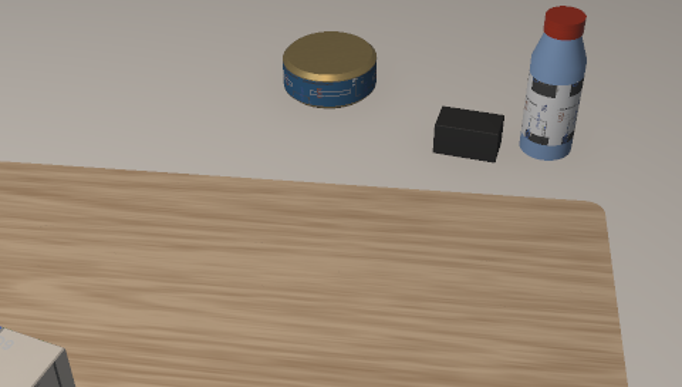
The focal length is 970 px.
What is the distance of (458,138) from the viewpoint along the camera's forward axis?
805mm

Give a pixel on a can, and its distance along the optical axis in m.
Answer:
[330,70], 0.859 m

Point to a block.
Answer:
[468, 134]

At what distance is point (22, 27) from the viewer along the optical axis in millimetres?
1001

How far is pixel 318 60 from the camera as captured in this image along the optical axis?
34.36 inches

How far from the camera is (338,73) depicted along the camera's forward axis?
2.806 feet

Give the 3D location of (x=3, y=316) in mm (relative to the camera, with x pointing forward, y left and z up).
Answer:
(670, 238, -86)

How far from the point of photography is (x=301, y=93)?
0.869 meters

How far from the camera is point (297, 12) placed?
1.018 metres

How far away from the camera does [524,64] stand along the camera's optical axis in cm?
93.0

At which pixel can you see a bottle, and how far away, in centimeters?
(554, 86), 76.8 centimeters

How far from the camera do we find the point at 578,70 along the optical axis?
2.504 ft
